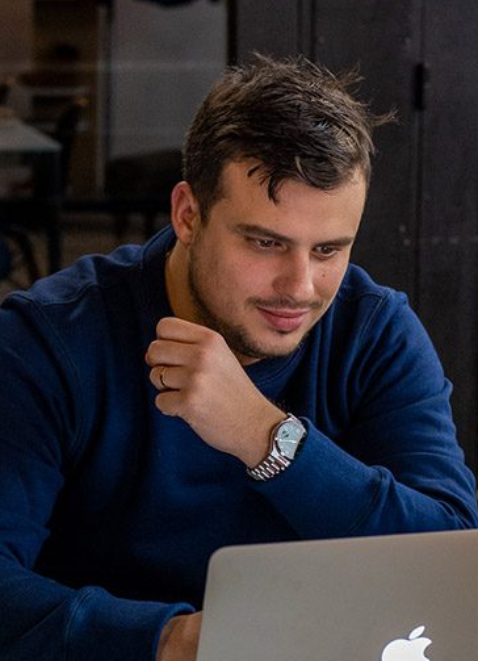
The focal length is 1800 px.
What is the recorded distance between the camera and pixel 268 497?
5.60 ft

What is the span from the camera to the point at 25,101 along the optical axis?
11.2 feet

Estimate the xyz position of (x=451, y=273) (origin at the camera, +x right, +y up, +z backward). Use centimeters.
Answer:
(42, 11, -353)

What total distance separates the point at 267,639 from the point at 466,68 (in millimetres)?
2419

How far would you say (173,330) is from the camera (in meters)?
1.61

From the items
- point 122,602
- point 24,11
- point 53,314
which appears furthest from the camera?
point 24,11

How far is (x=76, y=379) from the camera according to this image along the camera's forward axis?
1769 millimetres

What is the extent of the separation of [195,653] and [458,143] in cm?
221

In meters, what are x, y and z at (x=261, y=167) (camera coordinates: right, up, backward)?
(0.02, 0.16, -1.71)

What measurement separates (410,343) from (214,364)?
38cm

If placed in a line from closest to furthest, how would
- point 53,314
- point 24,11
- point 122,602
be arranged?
1. point 122,602
2. point 53,314
3. point 24,11

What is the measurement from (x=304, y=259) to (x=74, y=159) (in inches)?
70.9

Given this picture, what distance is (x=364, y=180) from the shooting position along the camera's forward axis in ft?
5.75

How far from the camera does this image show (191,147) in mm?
1809

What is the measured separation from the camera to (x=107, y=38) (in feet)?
11.2

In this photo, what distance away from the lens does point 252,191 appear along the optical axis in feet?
5.63

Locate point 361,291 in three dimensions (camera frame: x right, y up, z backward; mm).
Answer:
(133, 43, -1949)

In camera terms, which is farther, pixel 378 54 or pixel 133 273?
pixel 378 54

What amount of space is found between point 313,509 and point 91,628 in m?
0.30

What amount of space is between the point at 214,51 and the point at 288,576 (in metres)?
2.32

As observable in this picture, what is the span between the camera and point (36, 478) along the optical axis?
1.71m

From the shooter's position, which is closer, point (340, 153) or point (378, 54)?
point (340, 153)
